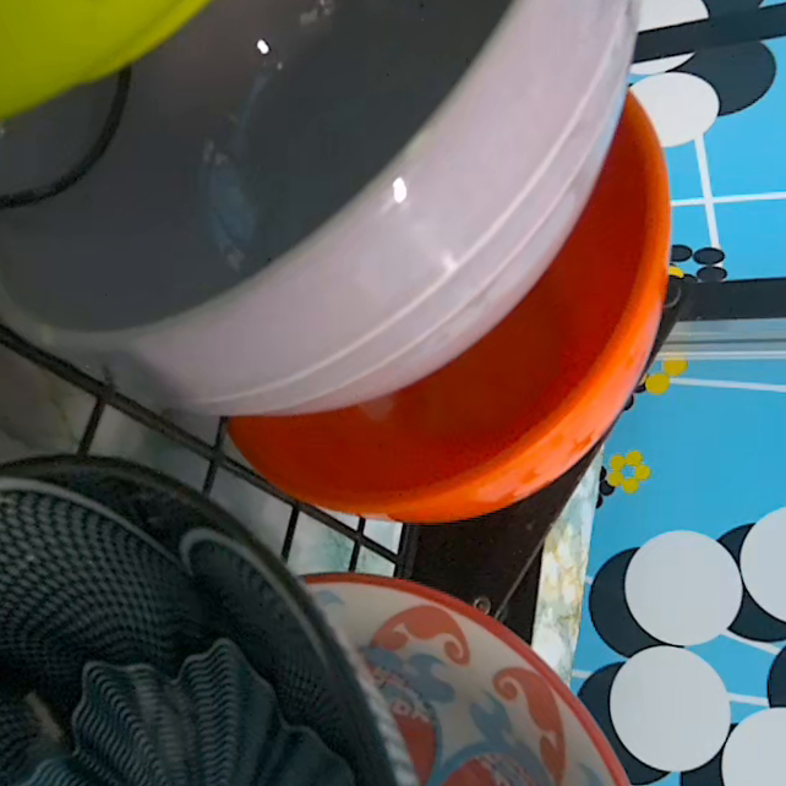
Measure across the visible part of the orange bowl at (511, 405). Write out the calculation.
Actual span ≈ 8.7 cm
Opposite edges: (320, 506), (669, 233)
Span in the image = √((669 - 320)² + (506 - 233)²) = 443 px
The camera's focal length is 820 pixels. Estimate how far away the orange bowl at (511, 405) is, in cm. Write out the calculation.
Distance = focal length × actual span / span in the image = 820 × 8.7 / 443 = 16.1 cm
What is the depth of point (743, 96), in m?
0.440
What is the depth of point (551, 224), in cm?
11.8
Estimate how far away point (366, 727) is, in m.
0.087
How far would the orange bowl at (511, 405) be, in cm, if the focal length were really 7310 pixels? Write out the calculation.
Distance = focal length × actual span / span in the image = 7310 × 8.7 / 443 = 143.6 cm
